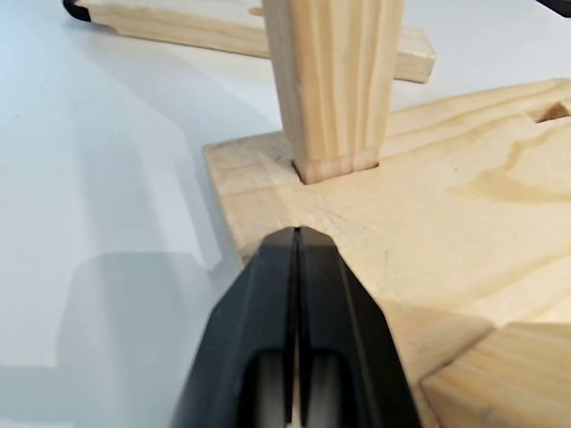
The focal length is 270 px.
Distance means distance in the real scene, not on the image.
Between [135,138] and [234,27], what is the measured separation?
10.8cm

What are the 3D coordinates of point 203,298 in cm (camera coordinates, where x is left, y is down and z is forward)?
(3.5, 3.0, 11.1)

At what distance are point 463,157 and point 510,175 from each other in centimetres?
2.3

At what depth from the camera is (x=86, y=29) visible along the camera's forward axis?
19.8 centimetres

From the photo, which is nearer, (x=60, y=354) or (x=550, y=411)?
(x=550, y=411)

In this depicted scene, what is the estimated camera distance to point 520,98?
0.16m

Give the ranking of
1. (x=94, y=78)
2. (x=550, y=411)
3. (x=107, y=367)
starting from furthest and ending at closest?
1. (x=94, y=78)
2. (x=107, y=367)
3. (x=550, y=411)

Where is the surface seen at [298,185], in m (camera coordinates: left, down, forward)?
(-0.004, -0.018, 0.116)

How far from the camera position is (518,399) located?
67 mm

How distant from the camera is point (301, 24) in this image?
7.4cm

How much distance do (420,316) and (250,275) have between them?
61mm

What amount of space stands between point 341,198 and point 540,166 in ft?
0.35

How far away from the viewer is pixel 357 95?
0.10 m

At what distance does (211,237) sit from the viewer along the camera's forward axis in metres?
0.12

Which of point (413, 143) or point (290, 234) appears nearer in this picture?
point (290, 234)

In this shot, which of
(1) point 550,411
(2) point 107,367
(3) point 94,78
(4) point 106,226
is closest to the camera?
(1) point 550,411

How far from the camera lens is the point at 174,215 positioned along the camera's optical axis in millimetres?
129

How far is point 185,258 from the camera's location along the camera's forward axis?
0.12 metres

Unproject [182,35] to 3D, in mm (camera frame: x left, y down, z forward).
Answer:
(76, -136, 194)

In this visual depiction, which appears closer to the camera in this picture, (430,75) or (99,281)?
(99,281)

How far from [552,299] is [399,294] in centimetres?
5.8

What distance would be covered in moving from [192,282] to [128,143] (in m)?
0.09

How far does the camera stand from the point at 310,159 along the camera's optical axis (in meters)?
0.11
